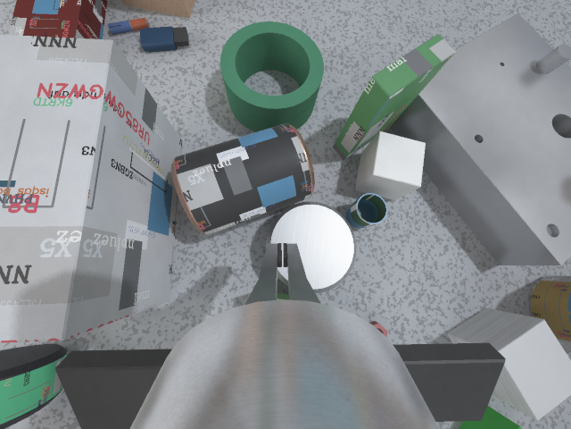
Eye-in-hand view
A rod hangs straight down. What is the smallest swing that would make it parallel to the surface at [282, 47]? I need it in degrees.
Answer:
approx. 0 deg
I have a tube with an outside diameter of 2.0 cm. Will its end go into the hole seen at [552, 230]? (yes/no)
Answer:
no
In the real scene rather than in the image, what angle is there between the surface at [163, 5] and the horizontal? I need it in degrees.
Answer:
approx. 90 deg
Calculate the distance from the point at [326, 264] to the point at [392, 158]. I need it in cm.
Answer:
approx. 11.9 cm
